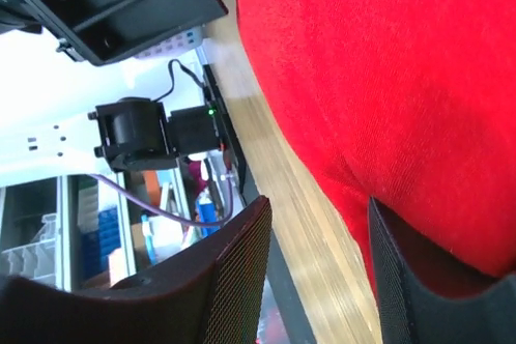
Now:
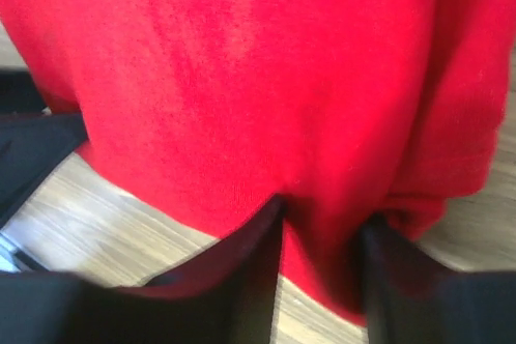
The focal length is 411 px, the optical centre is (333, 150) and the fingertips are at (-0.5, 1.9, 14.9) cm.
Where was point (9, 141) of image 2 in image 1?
out of view
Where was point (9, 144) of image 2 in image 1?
out of view
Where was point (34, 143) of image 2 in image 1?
[171, 2]
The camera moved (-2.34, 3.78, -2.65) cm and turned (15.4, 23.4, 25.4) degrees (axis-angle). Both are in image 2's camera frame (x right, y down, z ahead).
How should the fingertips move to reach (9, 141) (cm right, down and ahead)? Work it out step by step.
Same point in image 1: out of view, so can't triangulate
Estimated depth ≈ 17.7 cm
Right of the camera ≈ -14.2 cm
Down from the camera ≈ -0.4 cm
Offset = (right, down, depth) - fingertips = (-14.2, -0.4, 17.7) - (-0.5, 1.9, 14.9) = (-13.7, -2.3, 2.8) cm
Between the fingers? no
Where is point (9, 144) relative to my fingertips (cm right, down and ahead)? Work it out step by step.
Same point in image 1: out of view, so can't triangulate
Estimated depth ≈ 17.7 cm
Right of the camera ≈ -14.2 cm
Down from the camera ≈ -0.2 cm
Offset = (right, down, depth) - fingertips = (-14.2, -0.2, 17.7) - (-0.5, 1.9, 14.9) = (-13.7, -2.1, 2.8) cm
Between the fingers? no
